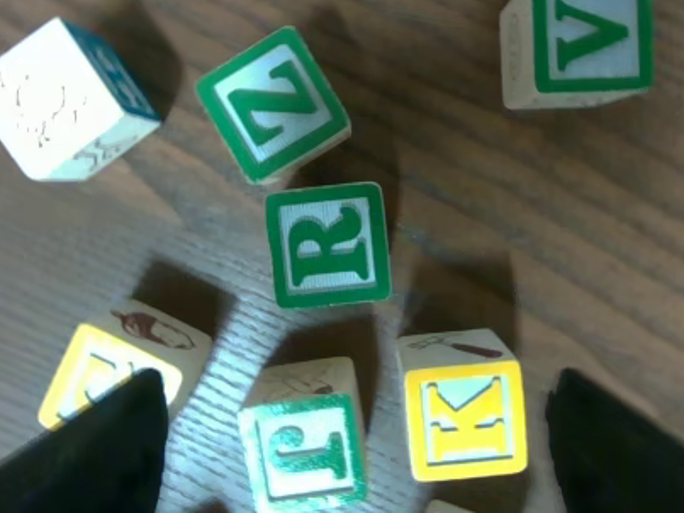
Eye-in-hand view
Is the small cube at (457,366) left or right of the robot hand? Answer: Right, as far as I can tell.
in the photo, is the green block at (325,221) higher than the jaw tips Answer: Yes.
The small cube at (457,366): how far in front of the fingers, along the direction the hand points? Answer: I'd say 3.7 centimeters.
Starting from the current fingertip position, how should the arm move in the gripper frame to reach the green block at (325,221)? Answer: 0.6 centimeters to the left, 0.8 centimeters up and 5.2 centimeters forward to get there.
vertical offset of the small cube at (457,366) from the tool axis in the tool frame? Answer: For the arm to point straight at the small cube at (457,366), its up/down shift in the tool frame is 2.5 centimeters down.
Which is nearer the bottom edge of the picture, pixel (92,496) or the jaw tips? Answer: Pixel (92,496) is closer to the bottom edge than the jaw tips.
